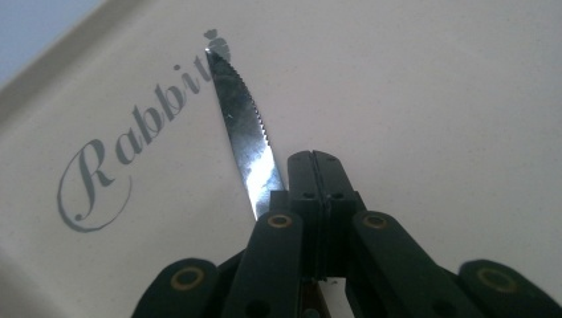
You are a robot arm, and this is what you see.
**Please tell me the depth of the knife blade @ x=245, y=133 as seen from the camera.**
12.2 centimetres.

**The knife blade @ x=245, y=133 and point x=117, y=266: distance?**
7.1 centimetres.

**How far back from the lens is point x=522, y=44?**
13.8 centimetres.

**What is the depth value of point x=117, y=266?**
10.7 centimetres.

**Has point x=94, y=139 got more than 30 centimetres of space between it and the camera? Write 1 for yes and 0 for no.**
0

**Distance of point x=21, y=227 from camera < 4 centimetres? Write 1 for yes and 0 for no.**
0

